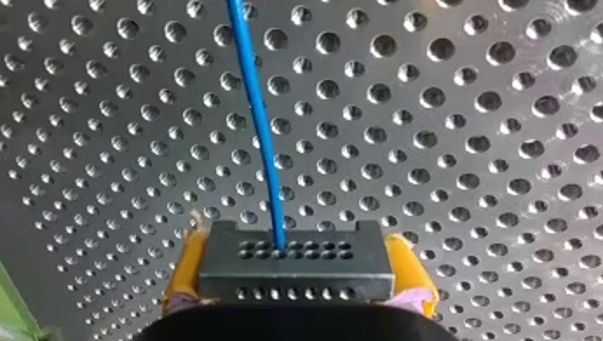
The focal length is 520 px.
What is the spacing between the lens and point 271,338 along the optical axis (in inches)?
3.13

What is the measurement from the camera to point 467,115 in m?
0.205

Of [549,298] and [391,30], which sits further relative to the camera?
[549,298]

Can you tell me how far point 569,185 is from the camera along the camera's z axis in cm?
21.9

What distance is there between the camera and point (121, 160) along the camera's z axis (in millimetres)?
259

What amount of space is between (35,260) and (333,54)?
251 millimetres

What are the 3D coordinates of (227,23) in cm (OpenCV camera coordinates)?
(-2.8, -5.6, 19.9)

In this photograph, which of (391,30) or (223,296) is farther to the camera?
(391,30)

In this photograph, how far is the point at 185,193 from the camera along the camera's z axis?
0.268 meters

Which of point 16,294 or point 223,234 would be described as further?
point 16,294

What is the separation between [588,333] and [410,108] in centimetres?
16.6

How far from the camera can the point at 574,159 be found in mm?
209

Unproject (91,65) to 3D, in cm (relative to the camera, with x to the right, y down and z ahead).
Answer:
(-9.1, -4.5, 22.5)

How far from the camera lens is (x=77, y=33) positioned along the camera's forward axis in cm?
21.5

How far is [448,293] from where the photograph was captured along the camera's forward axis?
27.7cm

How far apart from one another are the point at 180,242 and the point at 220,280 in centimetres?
19.4

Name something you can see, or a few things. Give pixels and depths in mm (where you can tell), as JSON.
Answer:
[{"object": "dark connector", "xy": [297, 263], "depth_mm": 110}, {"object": "blue cable", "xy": [258, 115]}, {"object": "perforated metal counter", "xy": [481, 126], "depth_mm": 207}]

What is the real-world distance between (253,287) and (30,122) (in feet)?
0.642
